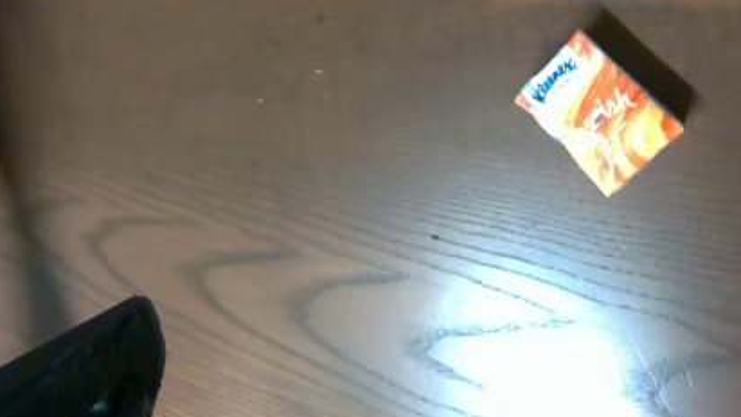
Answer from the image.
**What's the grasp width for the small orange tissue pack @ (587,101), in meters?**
Somewhere near 0.047 m.

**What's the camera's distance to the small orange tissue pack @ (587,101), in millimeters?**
That's 295 mm.

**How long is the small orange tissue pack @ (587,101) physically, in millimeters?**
Around 70 mm long.

